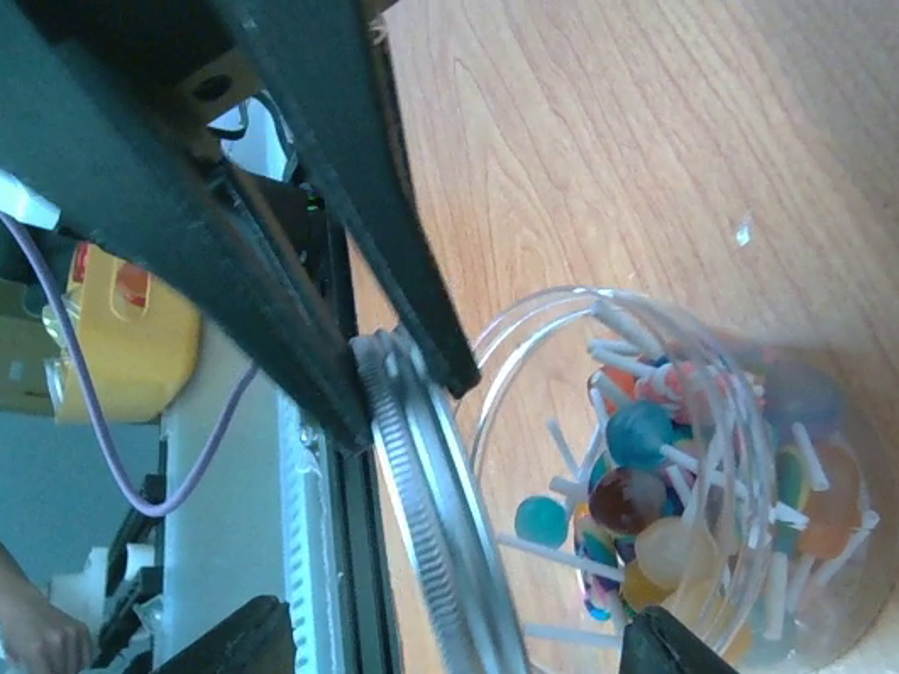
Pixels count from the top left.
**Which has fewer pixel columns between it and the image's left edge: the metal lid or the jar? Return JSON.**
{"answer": "the metal lid"}

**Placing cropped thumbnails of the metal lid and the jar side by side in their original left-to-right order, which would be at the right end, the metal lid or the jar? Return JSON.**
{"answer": "the jar"}

